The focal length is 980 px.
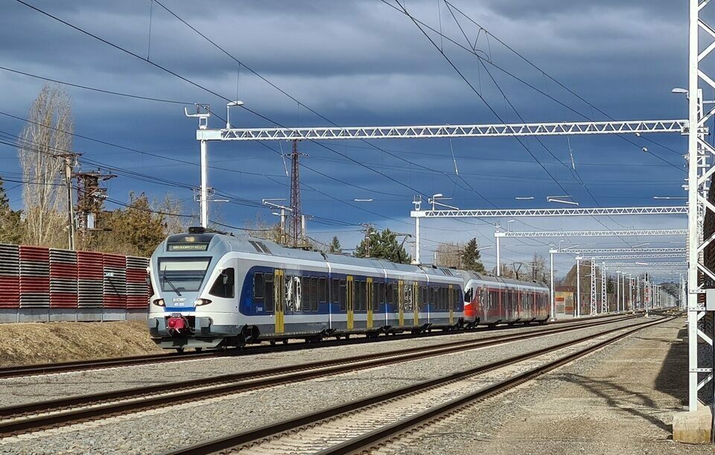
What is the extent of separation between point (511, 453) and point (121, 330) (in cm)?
2587

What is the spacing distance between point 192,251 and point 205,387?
9430mm

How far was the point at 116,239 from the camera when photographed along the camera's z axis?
230 ft

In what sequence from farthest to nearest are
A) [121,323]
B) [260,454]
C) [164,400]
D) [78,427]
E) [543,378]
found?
[121,323], [543,378], [164,400], [78,427], [260,454]

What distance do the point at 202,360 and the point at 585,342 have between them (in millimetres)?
19630

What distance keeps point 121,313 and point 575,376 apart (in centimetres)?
2049

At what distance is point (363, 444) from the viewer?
11.3 meters

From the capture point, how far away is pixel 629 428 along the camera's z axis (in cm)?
1348

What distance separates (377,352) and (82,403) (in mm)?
17420

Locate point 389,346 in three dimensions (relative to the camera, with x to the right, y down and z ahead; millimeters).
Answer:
(1162, 4375, 36125)

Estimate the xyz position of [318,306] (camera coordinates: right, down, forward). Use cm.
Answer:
(-136, 274, 3416)

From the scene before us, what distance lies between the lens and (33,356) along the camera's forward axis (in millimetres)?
28156

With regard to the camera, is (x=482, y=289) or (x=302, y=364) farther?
(x=482, y=289)

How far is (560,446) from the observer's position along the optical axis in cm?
1182

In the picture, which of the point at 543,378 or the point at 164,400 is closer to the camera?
the point at 164,400

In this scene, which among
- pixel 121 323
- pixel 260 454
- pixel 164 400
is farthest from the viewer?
pixel 121 323

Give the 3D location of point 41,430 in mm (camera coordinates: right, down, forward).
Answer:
(-3996, 2560, 12438)

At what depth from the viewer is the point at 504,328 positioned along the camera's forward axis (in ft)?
226

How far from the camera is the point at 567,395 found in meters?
18.3

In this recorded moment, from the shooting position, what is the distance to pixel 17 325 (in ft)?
98.7

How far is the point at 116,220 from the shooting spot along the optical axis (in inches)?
2982

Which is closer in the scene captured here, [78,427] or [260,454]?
[260,454]

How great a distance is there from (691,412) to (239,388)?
8.48 m
